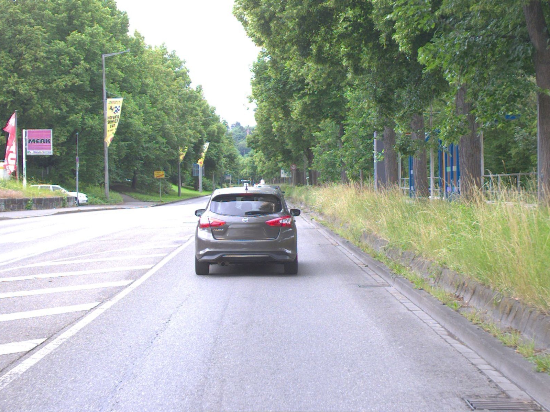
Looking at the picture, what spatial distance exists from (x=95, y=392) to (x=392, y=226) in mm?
16803

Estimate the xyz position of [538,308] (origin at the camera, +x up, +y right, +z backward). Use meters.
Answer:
(-0.96, 2.46, -11.03)

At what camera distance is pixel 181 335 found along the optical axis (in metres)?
12.1

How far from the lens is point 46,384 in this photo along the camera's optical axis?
899 cm

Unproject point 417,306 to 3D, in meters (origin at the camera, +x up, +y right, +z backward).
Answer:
(-1.28, 1.82, -15.10)

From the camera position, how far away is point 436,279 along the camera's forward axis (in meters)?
16.0

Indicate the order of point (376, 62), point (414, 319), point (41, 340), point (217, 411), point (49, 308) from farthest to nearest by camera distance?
point (376, 62) → point (49, 308) → point (414, 319) → point (41, 340) → point (217, 411)

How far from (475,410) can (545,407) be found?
515mm

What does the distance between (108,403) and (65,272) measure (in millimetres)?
12181

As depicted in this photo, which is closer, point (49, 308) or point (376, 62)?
point (49, 308)

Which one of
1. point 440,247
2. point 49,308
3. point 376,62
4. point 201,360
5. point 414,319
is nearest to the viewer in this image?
point 201,360

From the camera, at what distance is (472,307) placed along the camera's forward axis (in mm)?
13202

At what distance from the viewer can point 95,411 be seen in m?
8.00

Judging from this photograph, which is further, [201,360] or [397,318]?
[397,318]

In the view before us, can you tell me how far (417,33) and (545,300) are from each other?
41.2 feet

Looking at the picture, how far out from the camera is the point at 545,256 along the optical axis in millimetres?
10762

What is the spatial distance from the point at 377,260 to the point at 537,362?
13.1 metres

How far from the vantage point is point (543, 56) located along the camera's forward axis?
743 inches

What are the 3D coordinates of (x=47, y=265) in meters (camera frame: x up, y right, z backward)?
(-1.12, -4.30, -22.31)

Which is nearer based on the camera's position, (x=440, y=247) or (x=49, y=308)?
(x=49, y=308)

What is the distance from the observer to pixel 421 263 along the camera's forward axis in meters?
19.3

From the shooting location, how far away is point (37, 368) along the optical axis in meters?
9.74

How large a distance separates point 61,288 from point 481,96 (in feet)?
30.5
